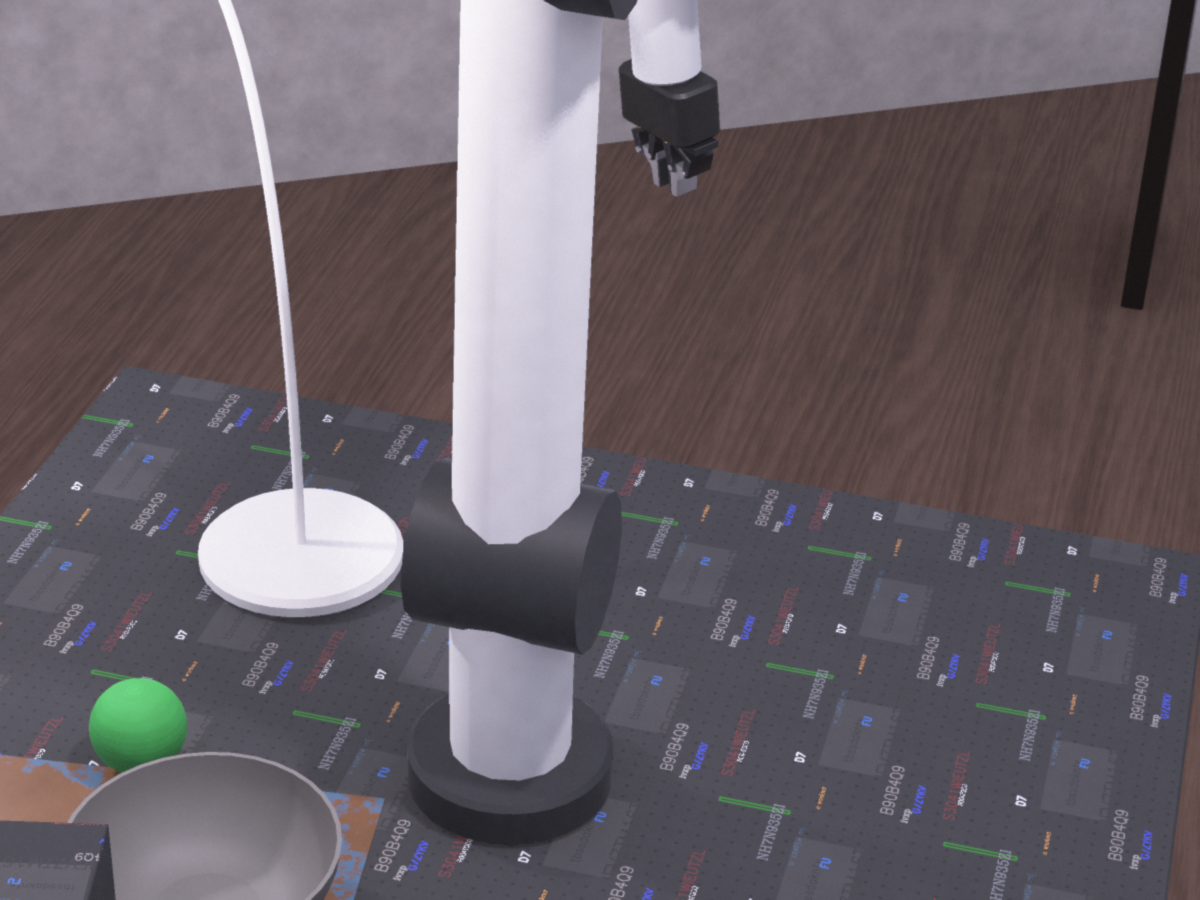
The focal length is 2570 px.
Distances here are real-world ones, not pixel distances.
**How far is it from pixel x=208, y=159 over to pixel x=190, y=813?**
8.8 ft

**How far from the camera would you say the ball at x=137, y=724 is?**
5.7 ft

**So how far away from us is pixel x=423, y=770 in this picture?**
5.7 ft

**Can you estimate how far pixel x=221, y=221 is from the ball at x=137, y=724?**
8.4 ft

